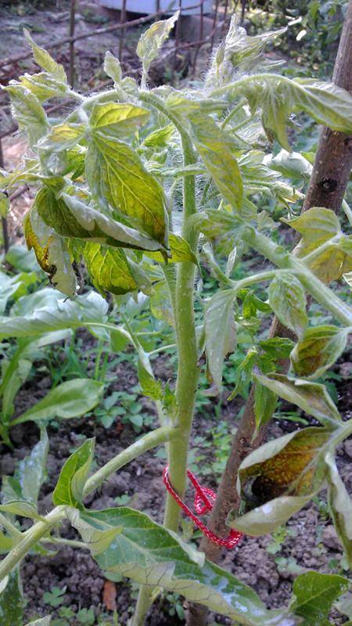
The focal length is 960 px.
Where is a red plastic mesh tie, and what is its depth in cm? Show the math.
Position in the image: (201, 509)
Edge pixels: (166, 466), (234, 547)
Size in pixels = sqrt((234 - 166)^2 + (547 - 466)^2) = 106 px
Physical size: about 8.3 cm
Depth = focal length * physical size / size in pixels = 960 * 8.3 / 106 = 75.2 cm
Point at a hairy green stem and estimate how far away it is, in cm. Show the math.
Position in the image: (129, 456)
Edge pixels: (83, 491), (171, 427)
Size in pixels = sqrt((171 - 83)^2 + (491 - 427)^2) = 109 px
Physical size: about 7.2 cm
Depth = focal length * physical size / size in pixels = 960 * 7.2 / 109 = 63.4 cm
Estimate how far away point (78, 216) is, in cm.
46.9
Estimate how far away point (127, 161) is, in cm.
47.7
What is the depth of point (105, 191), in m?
0.487
